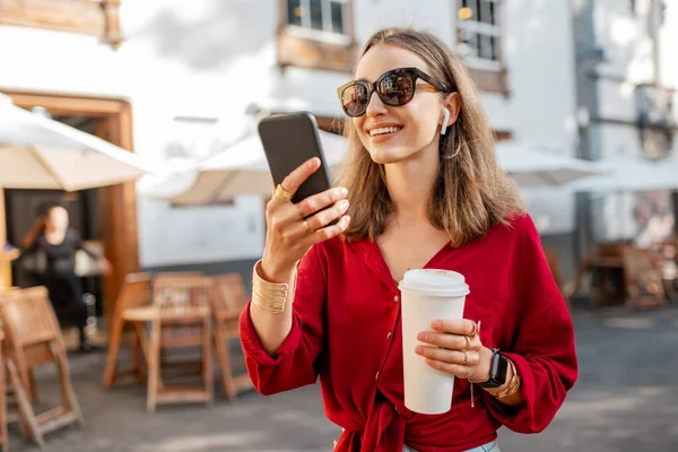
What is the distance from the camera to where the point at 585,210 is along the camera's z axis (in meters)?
13.9

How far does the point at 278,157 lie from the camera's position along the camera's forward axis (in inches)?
44.8

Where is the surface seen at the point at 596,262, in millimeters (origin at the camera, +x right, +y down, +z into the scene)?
(4836, 691, 11453)

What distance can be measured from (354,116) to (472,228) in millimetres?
397

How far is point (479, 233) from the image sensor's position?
145 centimetres

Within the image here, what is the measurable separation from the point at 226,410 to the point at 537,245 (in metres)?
4.43

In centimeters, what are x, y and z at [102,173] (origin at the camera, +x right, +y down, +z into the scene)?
(-207, -46, 532)

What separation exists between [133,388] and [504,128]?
356 inches

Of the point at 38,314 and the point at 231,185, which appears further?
the point at 231,185

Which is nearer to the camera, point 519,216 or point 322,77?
point 519,216

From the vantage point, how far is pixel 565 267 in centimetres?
1344

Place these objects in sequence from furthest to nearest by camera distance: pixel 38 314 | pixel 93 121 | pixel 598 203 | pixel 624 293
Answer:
pixel 598 203 → pixel 624 293 → pixel 93 121 → pixel 38 314

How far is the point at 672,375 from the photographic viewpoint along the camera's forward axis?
6.11 metres

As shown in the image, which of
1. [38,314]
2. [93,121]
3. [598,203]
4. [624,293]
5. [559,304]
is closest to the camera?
[559,304]

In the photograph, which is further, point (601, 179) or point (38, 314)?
point (601, 179)

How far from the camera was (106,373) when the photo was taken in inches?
246

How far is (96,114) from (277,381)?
289 inches

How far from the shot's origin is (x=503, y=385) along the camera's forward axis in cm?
131

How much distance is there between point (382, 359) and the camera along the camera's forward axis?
1396 mm

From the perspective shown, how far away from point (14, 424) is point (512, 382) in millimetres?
5051

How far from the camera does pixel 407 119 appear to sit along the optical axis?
1.42m

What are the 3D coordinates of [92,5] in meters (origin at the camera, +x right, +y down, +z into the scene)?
(-3.06, -2.74, 7.54)

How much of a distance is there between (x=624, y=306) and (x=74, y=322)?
30.8 feet
